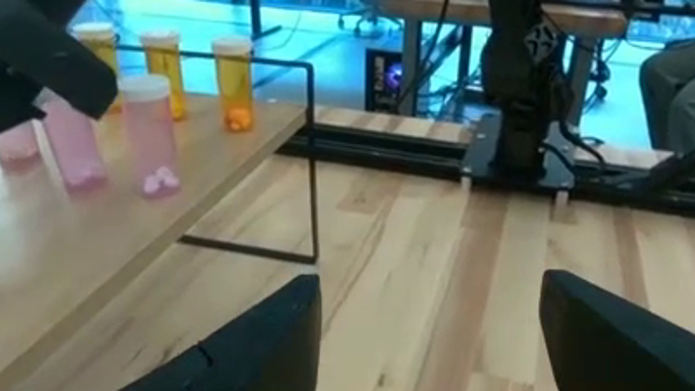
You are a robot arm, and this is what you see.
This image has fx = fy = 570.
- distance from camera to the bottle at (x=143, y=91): 28 centimeters
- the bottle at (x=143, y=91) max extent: 6 centimeters
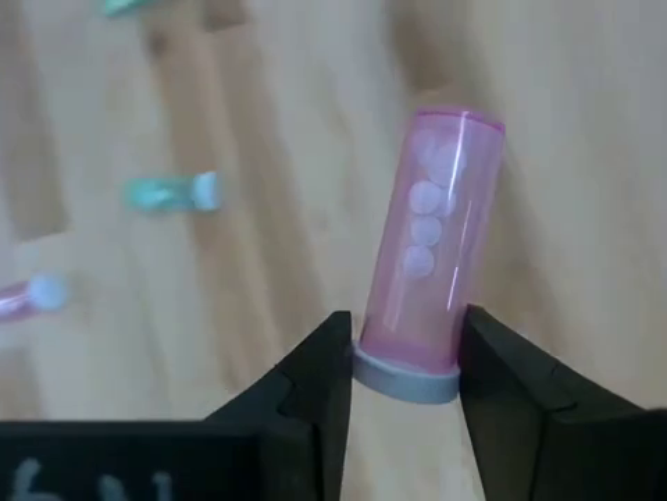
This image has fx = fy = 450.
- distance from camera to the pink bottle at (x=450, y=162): 11 centimeters
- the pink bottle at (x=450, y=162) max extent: 7 centimeters
